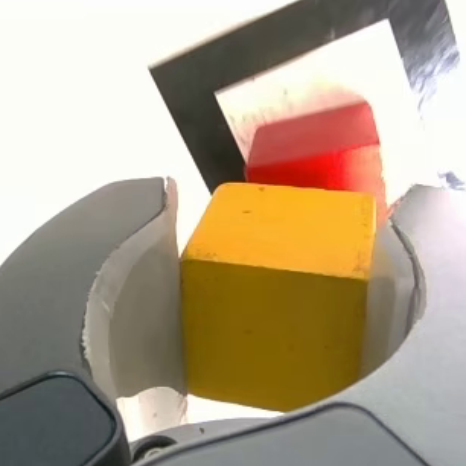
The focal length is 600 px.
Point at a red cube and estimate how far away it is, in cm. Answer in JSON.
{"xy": [314, 150], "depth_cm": 17.6}
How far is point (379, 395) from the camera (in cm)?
6.2
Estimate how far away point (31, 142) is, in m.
0.237
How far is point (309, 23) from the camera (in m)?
0.193
